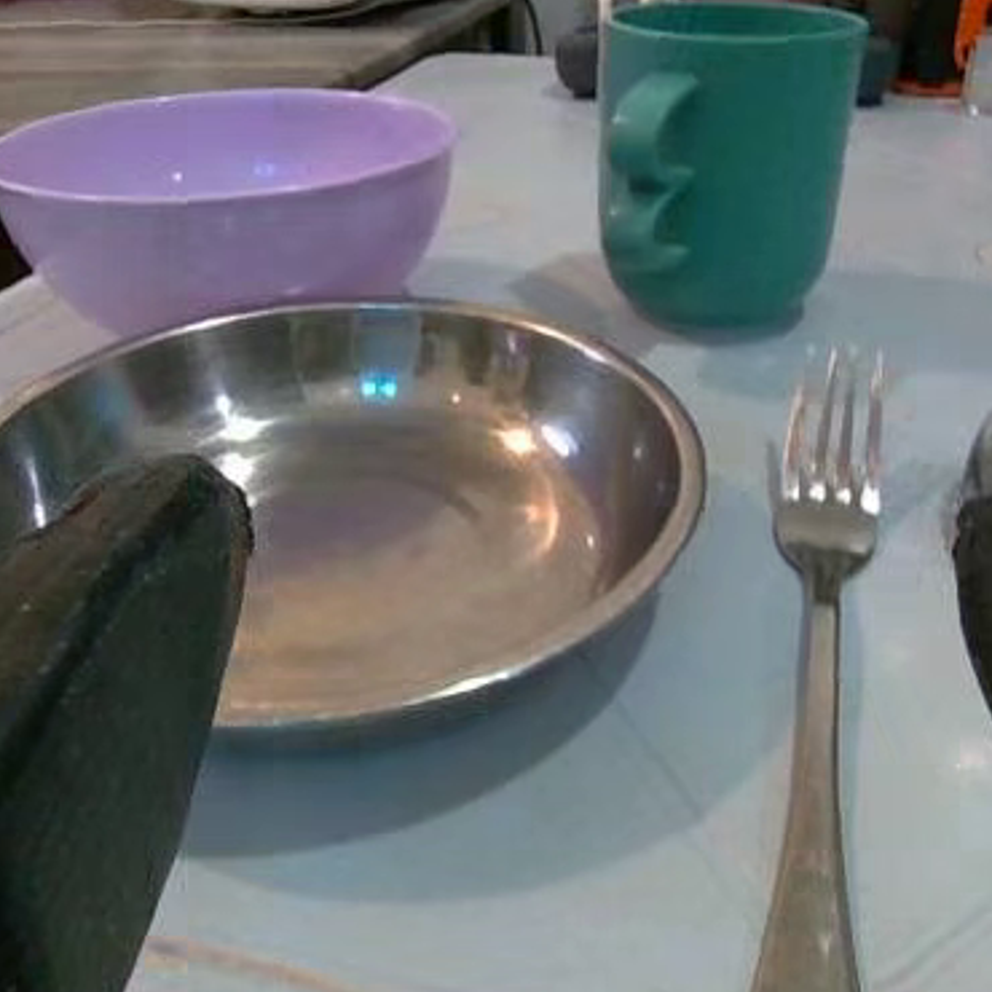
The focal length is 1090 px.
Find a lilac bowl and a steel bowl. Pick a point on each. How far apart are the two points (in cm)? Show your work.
Lilac bowl: at (164, 210), depth: about 26.9 cm
Steel bowl: at (467, 478), depth: about 26.5 cm
Gap in the image plane: about 10.0 cm
Depth gap = 26.9 - 26.5 = 0.4 cm
Straight-line distance = sqrt(gap in the image plane^2 + depth gap^2) = sqrt(10.0^2 + 0.4^2) = 10.0 cm
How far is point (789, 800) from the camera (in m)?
0.183
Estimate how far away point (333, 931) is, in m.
0.163
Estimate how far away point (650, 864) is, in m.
0.173
